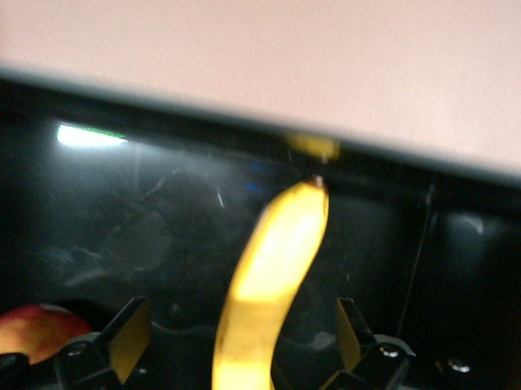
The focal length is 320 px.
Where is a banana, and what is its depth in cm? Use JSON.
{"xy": [281, 249], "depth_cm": 16.7}
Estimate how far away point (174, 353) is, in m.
0.214
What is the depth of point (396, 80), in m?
0.201
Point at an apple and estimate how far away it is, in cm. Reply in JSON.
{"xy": [35, 331], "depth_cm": 16.9}
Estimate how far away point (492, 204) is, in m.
0.194
